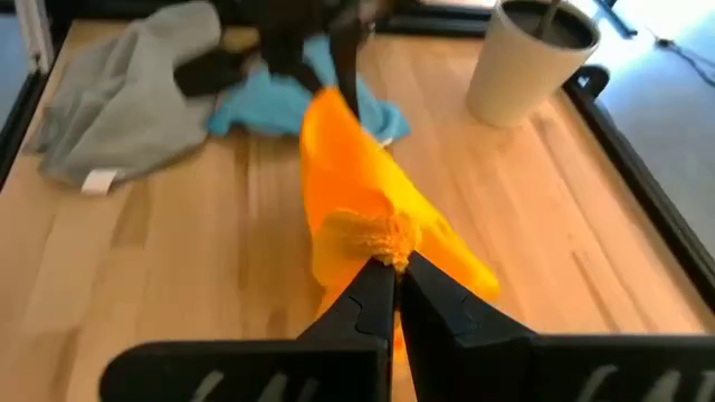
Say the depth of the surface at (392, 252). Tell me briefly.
9.6 centimetres from the camera.
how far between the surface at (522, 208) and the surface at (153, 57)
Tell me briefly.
Roughly 48.7 centimetres.
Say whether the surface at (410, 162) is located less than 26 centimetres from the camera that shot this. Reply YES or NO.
NO
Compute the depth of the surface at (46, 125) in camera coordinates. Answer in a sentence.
The camera is 37.9 centimetres from the surface at (46, 125).
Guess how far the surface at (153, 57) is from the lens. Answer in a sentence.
I'd estimate 43.5 centimetres.
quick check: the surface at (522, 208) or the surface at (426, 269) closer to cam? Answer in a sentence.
It looks like the surface at (426, 269) is nearer.
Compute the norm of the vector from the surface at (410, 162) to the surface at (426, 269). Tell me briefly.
Approximately 37.7 centimetres.
